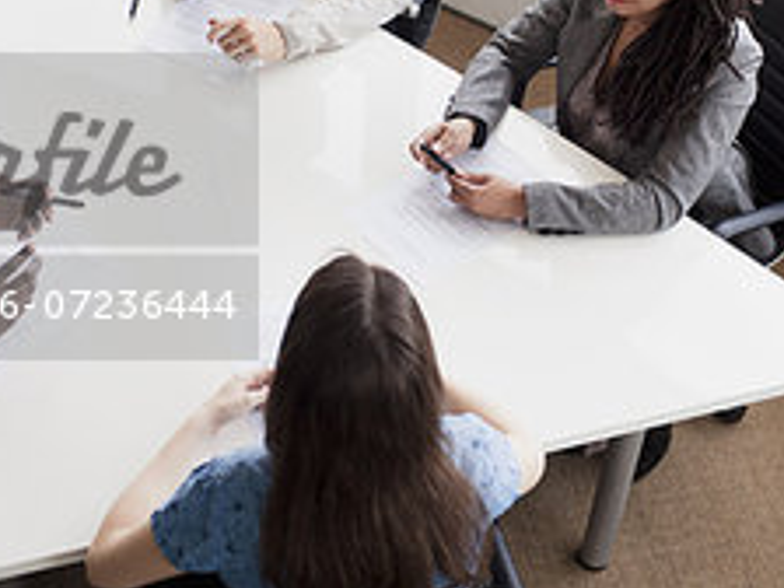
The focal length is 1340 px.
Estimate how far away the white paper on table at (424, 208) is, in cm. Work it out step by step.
Opposite edges: (356, 207), (531, 178)
Real span ≈ 28.1 cm
Apparent span = √((531 − 356)² + (207 − 178)²) = 177 px
Distance from the camera = focal length × real span ÷ apparent span = 1340 × 28.1 ÷ 177 = 212.7 cm
